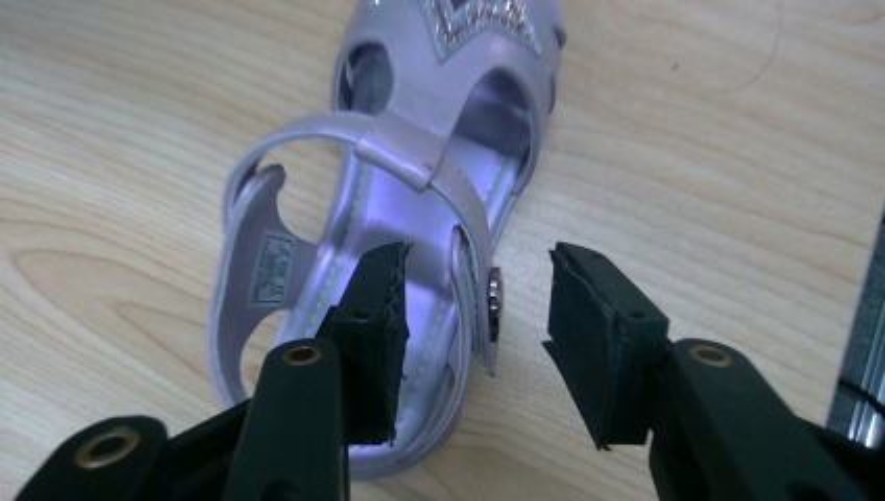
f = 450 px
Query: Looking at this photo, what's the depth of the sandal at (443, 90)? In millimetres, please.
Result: Somewhere near 112 millimetres.
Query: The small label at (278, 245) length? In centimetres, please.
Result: I'd say 2.0 centimetres.
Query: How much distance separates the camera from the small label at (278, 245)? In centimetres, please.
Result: Its depth is about 11.9 centimetres.
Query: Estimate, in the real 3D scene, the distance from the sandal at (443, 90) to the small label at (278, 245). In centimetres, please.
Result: 5.8 centimetres or so.
